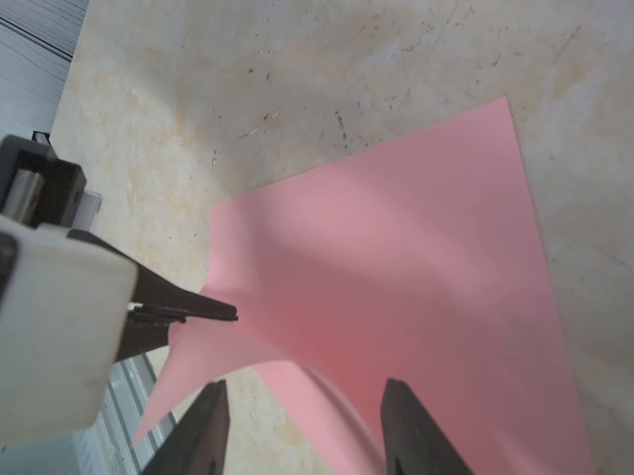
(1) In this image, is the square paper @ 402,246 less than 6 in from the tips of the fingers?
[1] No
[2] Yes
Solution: 2
